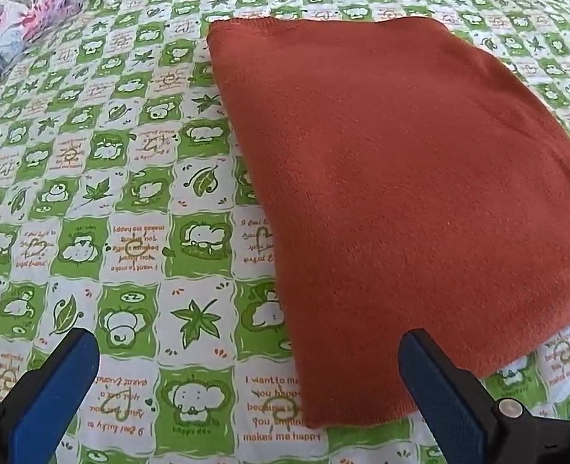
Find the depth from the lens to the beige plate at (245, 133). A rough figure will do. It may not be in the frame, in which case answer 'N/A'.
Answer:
N/A
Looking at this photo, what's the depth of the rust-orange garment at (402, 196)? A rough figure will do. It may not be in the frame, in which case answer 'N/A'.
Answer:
Looks like 18 centimeters.
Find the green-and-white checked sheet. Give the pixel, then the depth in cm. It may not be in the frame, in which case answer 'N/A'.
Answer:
(115, 207), 22 centimeters
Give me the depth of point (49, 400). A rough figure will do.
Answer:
About 7 centimeters from the camera.
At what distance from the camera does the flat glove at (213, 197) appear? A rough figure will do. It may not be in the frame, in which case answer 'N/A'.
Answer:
N/A
